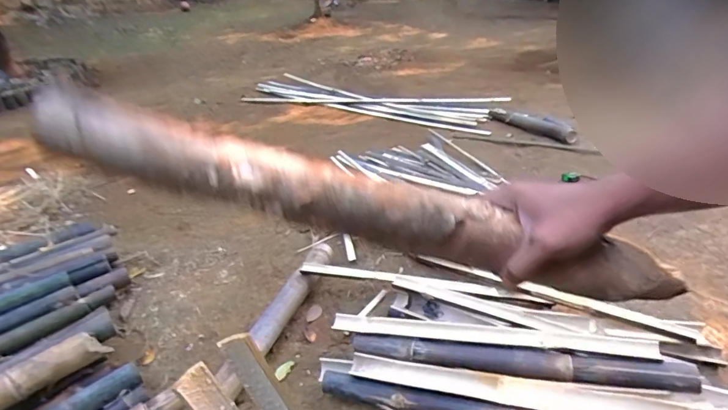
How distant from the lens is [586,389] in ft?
3.634

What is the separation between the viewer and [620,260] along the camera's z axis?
1.307 ft

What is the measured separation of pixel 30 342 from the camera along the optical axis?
4.473 feet

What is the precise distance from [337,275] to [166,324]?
26.31 inches

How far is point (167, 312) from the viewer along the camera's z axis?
173.3 cm

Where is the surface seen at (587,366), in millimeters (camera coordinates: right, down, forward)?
(576, 416, 1145)

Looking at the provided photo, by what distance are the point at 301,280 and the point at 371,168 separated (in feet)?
3.517

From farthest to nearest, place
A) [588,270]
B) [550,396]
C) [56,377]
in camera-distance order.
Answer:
[56,377]
[550,396]
[588,270]

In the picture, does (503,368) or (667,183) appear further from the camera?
(503,368)

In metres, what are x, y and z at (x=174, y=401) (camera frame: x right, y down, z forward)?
(-0.518, 0.534, 1.210)

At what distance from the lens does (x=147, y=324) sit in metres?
1.675

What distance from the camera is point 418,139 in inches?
110.29

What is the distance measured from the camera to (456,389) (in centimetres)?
114.9

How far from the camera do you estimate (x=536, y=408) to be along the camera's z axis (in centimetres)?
108.3

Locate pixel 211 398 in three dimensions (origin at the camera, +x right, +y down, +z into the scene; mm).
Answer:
(-119, 151, 346)

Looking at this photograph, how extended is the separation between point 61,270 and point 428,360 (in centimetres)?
148.6

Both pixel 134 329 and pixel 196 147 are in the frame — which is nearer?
pixel 196 147

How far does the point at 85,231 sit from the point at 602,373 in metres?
2.357

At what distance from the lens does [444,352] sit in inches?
48.93

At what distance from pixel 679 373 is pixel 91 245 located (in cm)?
226.2

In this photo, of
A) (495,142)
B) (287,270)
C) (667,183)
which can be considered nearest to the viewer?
(667,183)

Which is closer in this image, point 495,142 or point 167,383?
point 167,383

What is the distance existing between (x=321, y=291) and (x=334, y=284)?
0.057 meters
